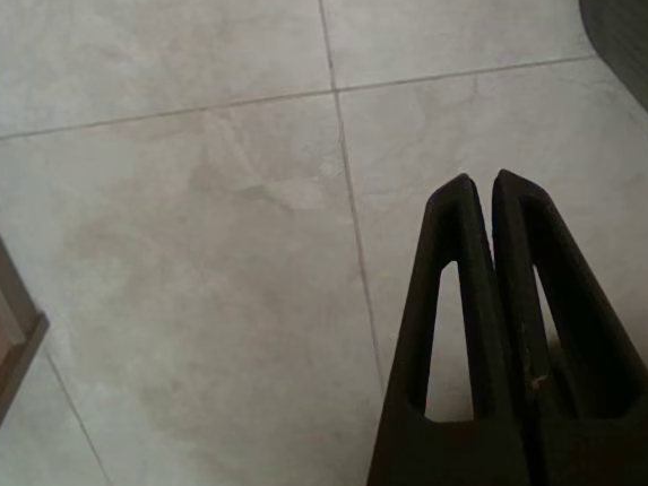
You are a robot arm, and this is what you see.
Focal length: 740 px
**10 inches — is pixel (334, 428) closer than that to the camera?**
no

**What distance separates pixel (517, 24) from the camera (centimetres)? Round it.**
57 centimetres

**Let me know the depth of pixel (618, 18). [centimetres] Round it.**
47 centimetres

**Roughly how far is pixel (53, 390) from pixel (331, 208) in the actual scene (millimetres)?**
341 millimetres

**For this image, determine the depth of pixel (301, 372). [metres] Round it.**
0.76 metres

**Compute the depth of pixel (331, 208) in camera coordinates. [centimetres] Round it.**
66 centimetres

